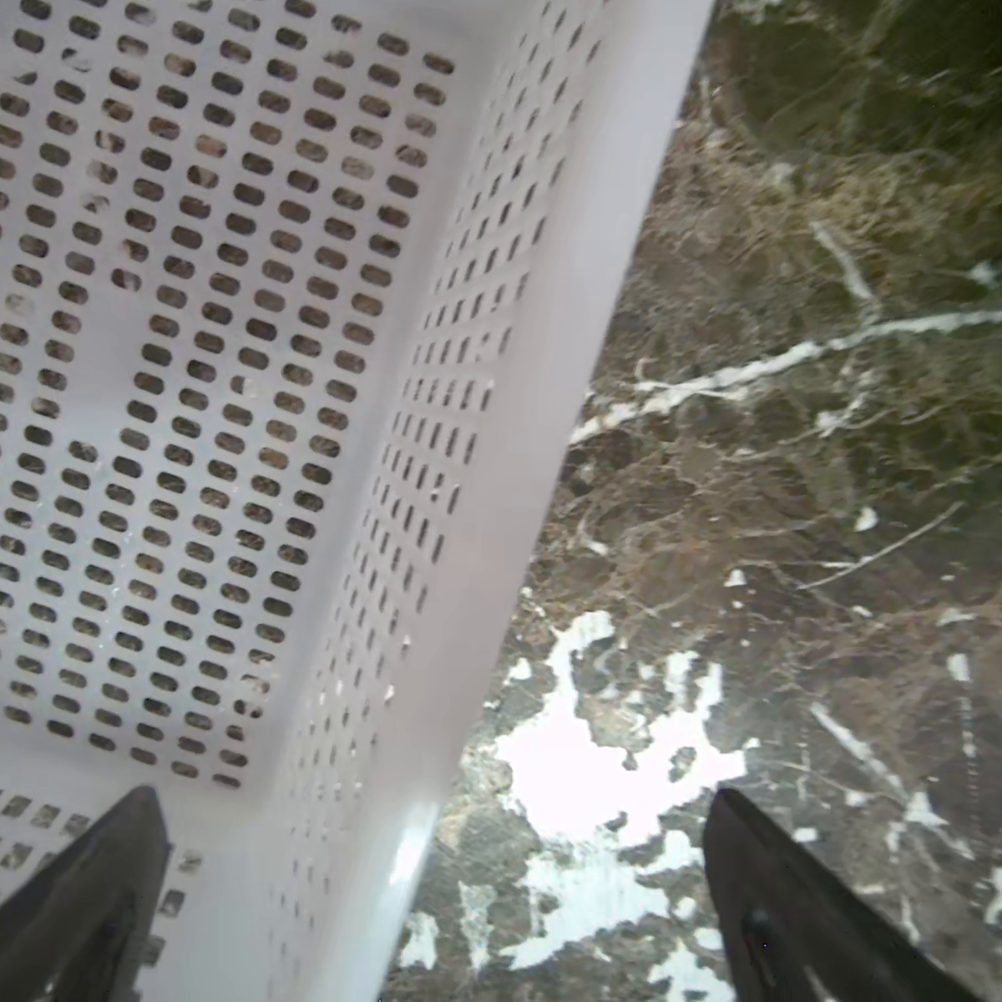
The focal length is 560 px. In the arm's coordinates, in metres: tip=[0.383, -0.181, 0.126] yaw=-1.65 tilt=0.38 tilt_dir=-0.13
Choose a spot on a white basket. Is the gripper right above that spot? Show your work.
White basket: pixel (129, 318)
Going straight down, the gripper lands at: (422, 788)
Gap right in the picture ≈ -0.096 m
Gap up in the picture ≈ 0.100 m
Picture right, in the arm's axes = (cos(yaw), sin(yaw)) = (cos(-1.65), sin(-1.65)) = (-0.079, -0.997)
Picture up, in the arm's axes = (-sin(yaw), cos(yaw)) = (0.997, -0.079)
Move = gap right · picture right + gap up · picture up = -0.096 · (-0.079, -0.997) + 0.100 · (0.997, -0.079) = (0.107, 0.088) m
Target = tip + move = (0.383, -0.181) + (0.107, 0.088) = (0.490, -0.093) m
Distance to move = √(0.107² + 0.088²) = 0.139 m
Lined up (within 0.02 m)? 0.139 ≥ 0.02, so no
